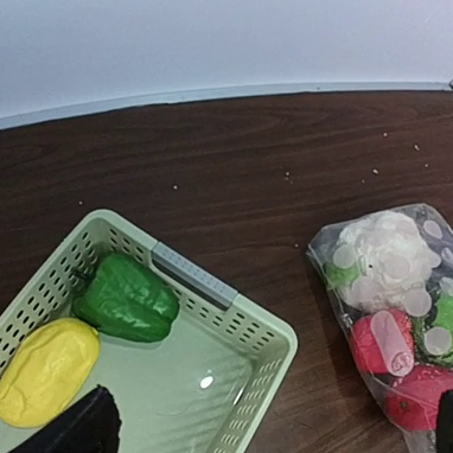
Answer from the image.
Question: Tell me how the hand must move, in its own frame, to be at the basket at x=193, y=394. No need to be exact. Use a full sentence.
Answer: In the end effector's own frame, reaching the basket at x=193, y=394 takes a move of 0.08 m to the left, 0.21 m down and 0.17 m forward.

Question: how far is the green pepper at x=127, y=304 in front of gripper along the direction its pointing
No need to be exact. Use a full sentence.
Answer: The approach depth from the fingertips to the green pepper at x=127, y=304 is about 0.18 m.

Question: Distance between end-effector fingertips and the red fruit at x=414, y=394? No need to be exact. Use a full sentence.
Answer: The distance from the fingertips to the red fruit at x=414, y=394 is 0.28 m.

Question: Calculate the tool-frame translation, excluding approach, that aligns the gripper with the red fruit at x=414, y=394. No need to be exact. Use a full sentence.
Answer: Aligning the claw with the red fruit at x=414, y=394 in the tool frame takes 0.13 m to the right and 0.20 m down.

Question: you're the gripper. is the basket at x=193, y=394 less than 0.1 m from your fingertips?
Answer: no

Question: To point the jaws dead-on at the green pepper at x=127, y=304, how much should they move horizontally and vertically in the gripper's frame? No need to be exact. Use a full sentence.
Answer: The alignment correction needed for the green pepper at x=127, y=304 in the gripper's frame is 0.12 m to the left and 0.11 m down.

